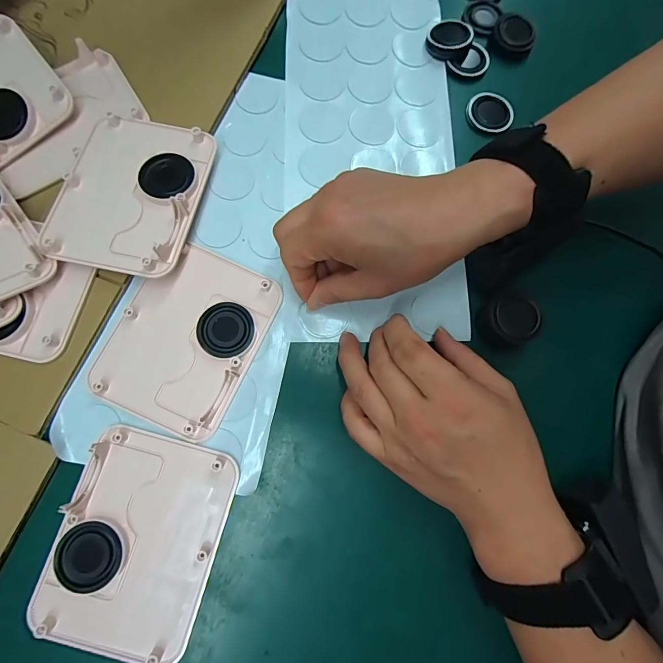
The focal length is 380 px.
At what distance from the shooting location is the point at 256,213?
30.3 cm

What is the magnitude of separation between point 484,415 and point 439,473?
1.76 inches

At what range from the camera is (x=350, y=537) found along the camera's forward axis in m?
0.26

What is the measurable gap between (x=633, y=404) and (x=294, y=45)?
39.4 centimetres

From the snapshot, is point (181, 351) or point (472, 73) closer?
point (181, 351)

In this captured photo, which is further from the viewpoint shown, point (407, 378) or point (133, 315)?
point (133, 315)

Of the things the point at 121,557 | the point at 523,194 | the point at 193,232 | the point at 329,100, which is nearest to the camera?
the point at 523,194

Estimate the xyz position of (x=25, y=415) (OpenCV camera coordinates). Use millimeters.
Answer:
(-202, 56, 253)

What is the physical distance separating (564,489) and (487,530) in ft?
0.23

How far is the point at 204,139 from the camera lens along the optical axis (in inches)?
11.72

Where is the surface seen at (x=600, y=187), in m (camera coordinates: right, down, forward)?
(0.158, -0.084, 0.225)

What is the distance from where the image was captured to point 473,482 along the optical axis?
219mm

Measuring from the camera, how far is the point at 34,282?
10.19 inches

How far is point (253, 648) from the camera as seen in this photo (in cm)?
23.9

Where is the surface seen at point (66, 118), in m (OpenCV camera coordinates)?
(-0.208, -0.167, 0.301)

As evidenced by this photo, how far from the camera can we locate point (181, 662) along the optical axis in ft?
0.75

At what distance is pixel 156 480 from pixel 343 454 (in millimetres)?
125

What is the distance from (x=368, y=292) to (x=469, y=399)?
90 mm

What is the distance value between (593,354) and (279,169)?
0.975 ft

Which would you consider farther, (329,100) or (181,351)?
(329,100)

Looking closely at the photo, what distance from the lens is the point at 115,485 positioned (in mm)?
247

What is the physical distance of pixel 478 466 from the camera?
21.5cm

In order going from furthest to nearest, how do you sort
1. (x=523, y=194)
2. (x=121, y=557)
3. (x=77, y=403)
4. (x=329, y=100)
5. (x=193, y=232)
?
(x=329, y=100)
(x=193, y=232)
(x=77, y=403)
(x=121, y=557)
(x=523, y=194)
